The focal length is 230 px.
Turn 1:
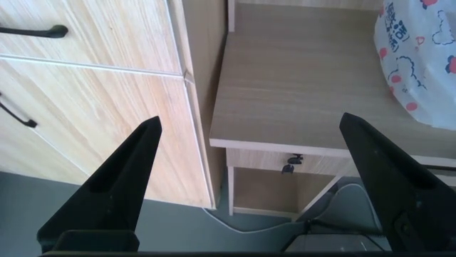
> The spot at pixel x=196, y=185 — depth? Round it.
Roughly 31 in from the viewpoint.
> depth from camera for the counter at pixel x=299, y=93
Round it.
About 19 in.
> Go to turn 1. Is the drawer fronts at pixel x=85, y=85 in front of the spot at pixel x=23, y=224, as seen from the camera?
yes
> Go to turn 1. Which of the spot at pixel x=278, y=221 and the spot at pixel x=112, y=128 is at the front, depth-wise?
The nearer one is the spot at pixel x=112, y=128.
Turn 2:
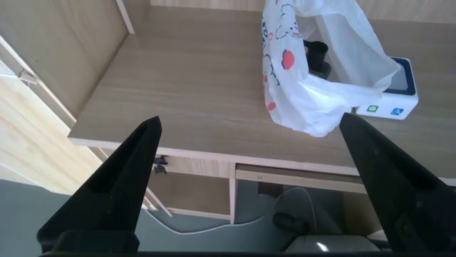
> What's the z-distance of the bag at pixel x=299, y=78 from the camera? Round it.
Depth: 13 in.
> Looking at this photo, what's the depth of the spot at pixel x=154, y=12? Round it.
Around 27 in.
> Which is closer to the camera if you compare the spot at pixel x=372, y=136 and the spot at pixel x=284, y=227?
That's the spot at pixel x=372, y=136.
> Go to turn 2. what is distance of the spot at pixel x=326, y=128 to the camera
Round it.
About 14 in.
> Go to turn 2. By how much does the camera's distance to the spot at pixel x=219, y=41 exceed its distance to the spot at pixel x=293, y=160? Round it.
Close to 8 in.
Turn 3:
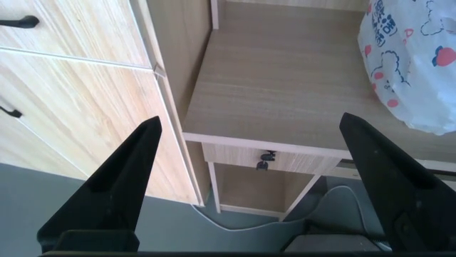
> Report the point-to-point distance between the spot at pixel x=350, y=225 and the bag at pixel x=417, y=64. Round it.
I'd say 34 in.
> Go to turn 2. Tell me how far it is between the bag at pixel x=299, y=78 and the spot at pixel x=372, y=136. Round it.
Roughly 9 in.
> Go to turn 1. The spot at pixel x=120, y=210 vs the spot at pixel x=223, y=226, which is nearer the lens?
That would be the spot at pixel x=120, y=210.
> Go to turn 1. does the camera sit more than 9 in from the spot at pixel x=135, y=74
yes
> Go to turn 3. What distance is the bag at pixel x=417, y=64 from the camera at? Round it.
About 14 in from the camera.
